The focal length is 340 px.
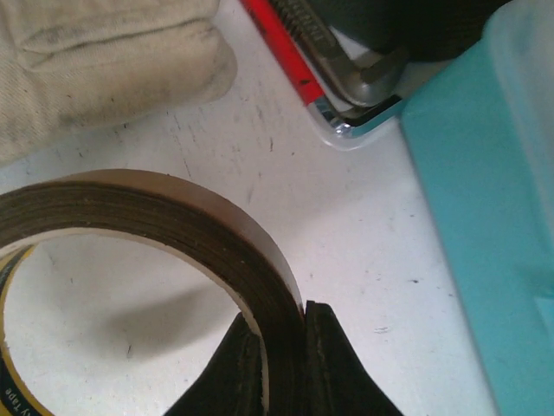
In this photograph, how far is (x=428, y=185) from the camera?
0.189m

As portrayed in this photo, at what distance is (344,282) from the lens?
175 mm

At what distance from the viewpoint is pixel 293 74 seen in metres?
0.175

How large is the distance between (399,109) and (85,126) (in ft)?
0.523

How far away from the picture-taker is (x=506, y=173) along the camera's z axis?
5.62 inches

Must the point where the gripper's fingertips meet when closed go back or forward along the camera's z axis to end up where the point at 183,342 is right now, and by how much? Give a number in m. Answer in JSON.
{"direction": "forward", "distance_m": 0.052}

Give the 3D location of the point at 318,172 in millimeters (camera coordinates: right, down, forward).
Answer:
(23, -18, 179)

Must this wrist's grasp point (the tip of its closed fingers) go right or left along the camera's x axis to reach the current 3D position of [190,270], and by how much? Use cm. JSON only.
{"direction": "left", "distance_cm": 3.9}

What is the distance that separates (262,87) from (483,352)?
0.625 feet

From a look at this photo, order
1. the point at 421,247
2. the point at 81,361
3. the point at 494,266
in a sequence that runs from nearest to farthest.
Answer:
the point at 81,361
the point at 494,266
the point at 421,247

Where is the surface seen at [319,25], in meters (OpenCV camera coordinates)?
(0.024, -0.097, 0.179)

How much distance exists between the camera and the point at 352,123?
0.588 feet

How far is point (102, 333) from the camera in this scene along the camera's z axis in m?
0.139

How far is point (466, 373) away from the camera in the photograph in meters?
0.189

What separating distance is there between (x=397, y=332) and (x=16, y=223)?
176mm

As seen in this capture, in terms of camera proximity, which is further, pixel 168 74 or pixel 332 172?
pixel 332 172

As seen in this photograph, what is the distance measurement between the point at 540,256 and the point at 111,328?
0.603 ft

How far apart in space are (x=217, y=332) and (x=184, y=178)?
72mm

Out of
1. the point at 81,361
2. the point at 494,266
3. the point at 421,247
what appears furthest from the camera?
the point at 421,247

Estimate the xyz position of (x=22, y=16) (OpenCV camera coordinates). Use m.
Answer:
(-0.094, -0.071, 0.125)

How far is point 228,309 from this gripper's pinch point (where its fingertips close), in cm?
6.5

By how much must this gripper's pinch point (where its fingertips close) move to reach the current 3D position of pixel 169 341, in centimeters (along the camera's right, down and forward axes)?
(-4.7, 2.6, 5.0)

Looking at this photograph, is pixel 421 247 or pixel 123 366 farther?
pixel 421 247

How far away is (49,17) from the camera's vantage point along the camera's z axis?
0.421ft

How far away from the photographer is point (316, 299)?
16.9cm

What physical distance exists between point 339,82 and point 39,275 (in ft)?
0.542

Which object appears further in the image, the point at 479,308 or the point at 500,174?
the point at 479,308
